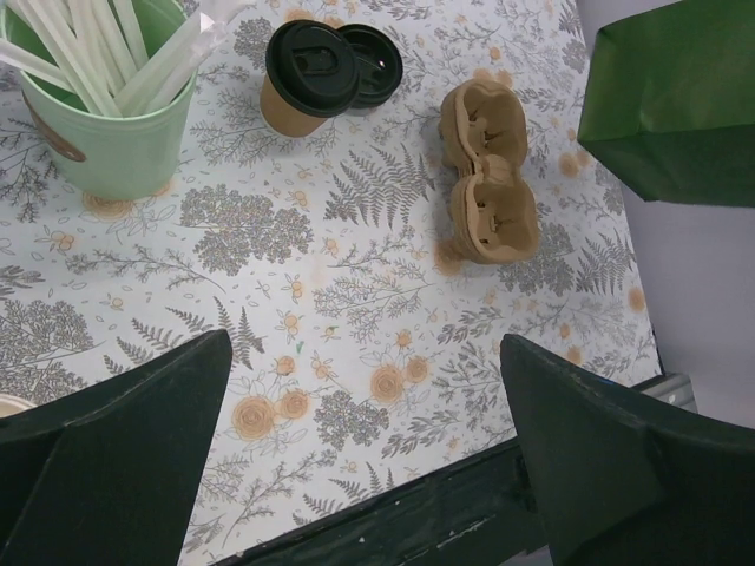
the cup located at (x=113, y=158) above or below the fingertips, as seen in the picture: above
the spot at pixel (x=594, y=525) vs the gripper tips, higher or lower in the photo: lower
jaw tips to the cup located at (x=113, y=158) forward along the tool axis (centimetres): 20
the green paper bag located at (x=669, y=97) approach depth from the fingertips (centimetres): 28
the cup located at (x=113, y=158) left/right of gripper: left
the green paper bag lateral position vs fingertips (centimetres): right by 25
